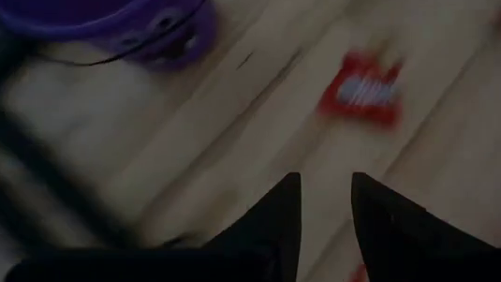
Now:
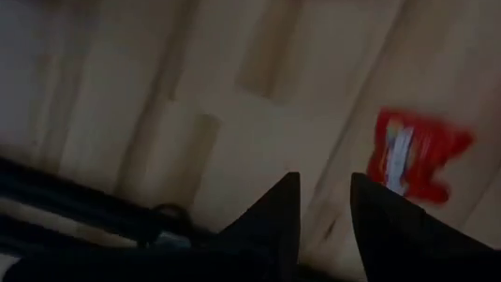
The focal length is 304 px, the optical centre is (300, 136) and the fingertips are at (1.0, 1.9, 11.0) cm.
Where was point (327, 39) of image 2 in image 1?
[340, 160]
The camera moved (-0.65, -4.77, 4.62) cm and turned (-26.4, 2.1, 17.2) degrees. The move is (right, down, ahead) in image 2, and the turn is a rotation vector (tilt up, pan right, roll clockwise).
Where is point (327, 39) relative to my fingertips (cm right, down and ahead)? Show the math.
In image 1: (340, 160)
Lens distortion: small
Without the rotation = (340, 160) rotated by (26.4, -2.1, -17.2) degrees = (315, 4)
Parallax in y = 4 - 39 = -35 px
Pixels from centre = 4 - 136 = -132 px
Depth = (focal length * move down - pixels from centre * move ahead) / parallax = (304 * (-4.77) - (-132) * 4.62) / (-35) = (-1450.08 - (-609.84)) / (-35) = -840.24 / (-35) = 24.0 cm
Right of the camera = (x - centre x) * depth / focal length = (327 - 300) * 24.0 / 304 = 2.1 cm
Down from the camera = (y - centre y) * depth / focal length = (39 - 136) * 24.0 / 304 = -7.7 cm
From the fingertips = (right, down, depth) - fingertips = (2.1, -7.7, 24.0) - (1.0, 1.9, 11.0) = (1.1, -9.6, 13.0) cm
Between the fingers? no
